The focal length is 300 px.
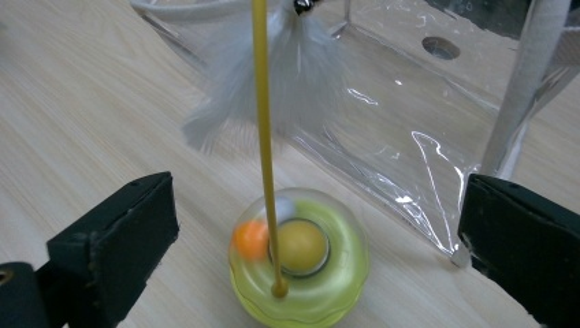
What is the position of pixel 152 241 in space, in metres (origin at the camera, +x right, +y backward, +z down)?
(-0.035, -0.076, 0.020)

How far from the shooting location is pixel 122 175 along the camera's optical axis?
255 millimetres

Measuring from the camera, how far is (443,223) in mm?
252

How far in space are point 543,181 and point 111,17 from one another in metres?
0.513

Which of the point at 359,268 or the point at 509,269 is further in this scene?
the point at 359,268

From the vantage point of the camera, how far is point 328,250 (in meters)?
0.174

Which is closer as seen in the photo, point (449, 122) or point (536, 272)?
point (536, 272)

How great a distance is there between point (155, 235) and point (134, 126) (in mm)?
240

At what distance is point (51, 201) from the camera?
24.0cm

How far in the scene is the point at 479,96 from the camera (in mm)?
339

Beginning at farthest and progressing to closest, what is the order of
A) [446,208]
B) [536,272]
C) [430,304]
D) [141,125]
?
1. [141,125]
2. [446,208]
3. [430,304]
4. [536,272]

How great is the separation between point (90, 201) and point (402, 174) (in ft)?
0.888

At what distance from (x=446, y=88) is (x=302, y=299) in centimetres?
29.9

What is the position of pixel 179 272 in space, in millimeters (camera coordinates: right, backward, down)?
(-80, -217, 80)

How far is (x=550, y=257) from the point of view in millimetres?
64

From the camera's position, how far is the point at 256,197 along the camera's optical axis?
25.3 centimetres

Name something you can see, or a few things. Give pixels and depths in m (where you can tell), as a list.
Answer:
- white feather [301, 75]
- thin yellow stick [264, 137]
- toy [301, 272]: 0.167 m

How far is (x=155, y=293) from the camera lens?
0.685ft
